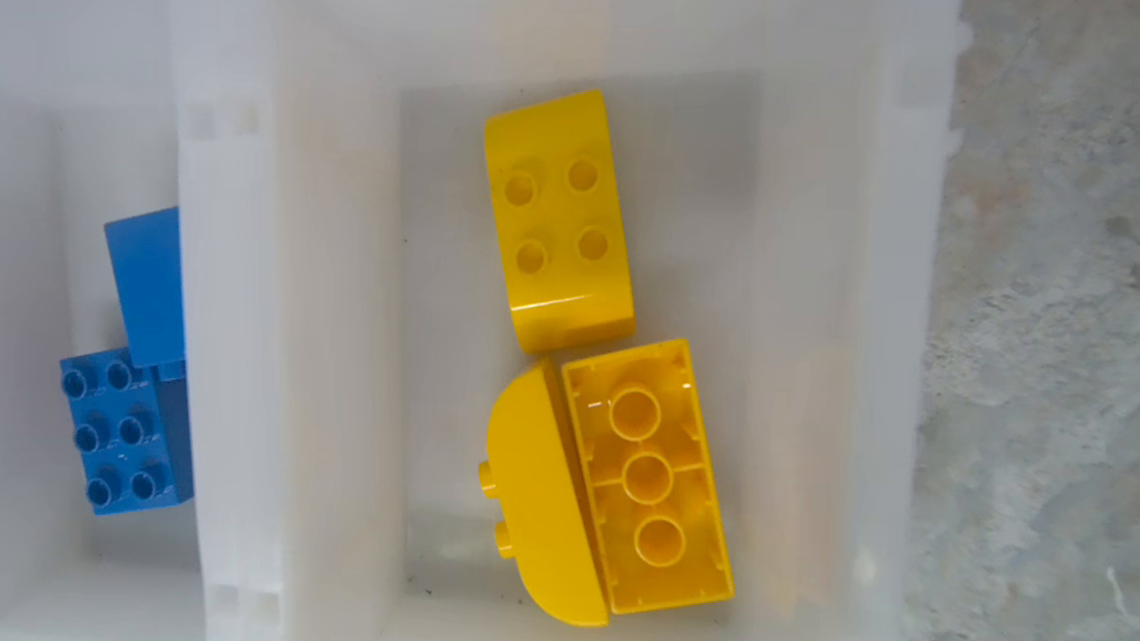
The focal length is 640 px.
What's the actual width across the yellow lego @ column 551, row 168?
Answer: 32 millimetres
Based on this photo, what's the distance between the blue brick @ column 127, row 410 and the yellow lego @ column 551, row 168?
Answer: 144 millimetres
